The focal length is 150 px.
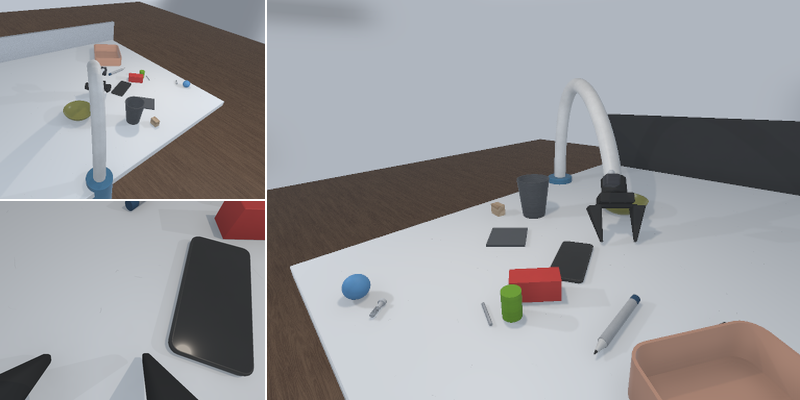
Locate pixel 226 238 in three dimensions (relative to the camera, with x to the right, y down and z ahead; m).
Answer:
(0.118, -0.078, 0.191)

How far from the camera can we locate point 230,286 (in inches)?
5.90

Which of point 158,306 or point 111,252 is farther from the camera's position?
point 111,252

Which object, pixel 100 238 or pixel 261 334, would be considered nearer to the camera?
pixel 261 334

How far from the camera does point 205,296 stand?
143 mm

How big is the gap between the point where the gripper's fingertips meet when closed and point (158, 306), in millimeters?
72

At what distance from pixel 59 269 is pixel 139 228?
4.30 inches

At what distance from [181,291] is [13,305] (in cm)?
15.7

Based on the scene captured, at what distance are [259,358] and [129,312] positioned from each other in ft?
0.389

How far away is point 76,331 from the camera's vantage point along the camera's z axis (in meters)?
0.130

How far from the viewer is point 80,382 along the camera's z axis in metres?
0.113

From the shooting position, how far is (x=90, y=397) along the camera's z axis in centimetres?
10.9

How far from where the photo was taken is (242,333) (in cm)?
12.8

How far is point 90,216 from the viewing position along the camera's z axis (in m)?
0.197

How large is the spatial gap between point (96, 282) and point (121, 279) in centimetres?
2.5

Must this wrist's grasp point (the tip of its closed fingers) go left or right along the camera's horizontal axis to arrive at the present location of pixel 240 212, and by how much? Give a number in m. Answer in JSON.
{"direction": "right", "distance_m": 0.144}

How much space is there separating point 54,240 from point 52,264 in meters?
0.036

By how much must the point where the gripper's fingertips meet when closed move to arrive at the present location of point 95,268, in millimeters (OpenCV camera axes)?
(-12, -77, 46)

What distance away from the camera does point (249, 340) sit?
0.126 m

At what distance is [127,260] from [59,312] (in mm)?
89

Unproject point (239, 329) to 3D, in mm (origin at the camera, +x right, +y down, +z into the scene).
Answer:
(92, 25, 130)

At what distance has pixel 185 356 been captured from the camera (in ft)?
0.401

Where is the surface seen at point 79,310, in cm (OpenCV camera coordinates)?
(-4.9, 0.9, 13.8)
